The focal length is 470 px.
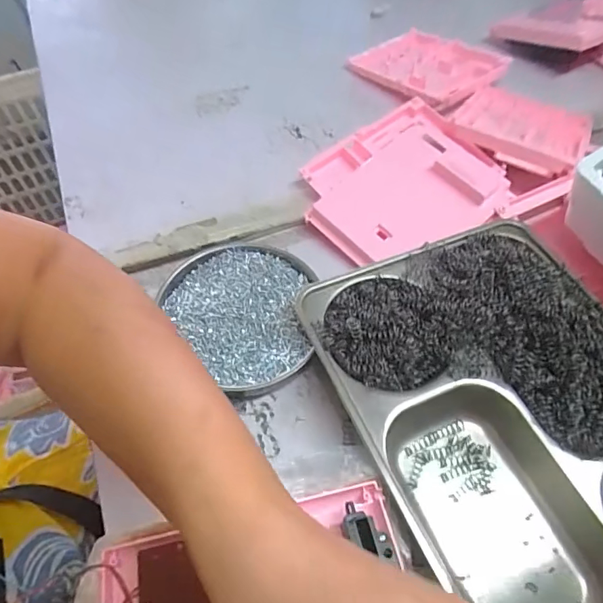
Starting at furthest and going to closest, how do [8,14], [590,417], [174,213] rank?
[8,14]
[174,213]
[590,417]

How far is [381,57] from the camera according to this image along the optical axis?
59.1 cm

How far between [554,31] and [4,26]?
1.360 metres

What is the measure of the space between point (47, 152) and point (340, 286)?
1125 millimetres

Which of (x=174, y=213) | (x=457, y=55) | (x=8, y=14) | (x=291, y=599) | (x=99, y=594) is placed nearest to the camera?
(x=291, y=599)

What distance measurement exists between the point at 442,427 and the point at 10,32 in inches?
59.68

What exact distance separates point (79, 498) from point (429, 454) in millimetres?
260

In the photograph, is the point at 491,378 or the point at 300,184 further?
the point at 300,184

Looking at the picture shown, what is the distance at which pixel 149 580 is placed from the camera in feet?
0.846

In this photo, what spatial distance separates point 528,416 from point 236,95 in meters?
0.473

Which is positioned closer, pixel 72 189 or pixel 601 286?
pixel 601 286

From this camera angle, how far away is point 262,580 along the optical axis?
0.151 metres

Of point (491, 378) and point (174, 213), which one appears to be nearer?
point (491, 378)

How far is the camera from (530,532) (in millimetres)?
302

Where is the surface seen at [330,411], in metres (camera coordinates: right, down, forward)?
(0.021, 0.082, 0.348)

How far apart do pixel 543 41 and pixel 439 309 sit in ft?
1.469

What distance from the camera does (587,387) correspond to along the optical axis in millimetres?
313

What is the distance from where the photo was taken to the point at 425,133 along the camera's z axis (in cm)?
46.2

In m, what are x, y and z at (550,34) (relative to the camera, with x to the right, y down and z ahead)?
(0.301, -0.323, 0.566)

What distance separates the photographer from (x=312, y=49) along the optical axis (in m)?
0.821

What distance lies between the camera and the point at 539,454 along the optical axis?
317mm

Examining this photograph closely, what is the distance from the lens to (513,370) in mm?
324

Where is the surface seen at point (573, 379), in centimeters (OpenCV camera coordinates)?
(18.4, 5.3, 31.6)
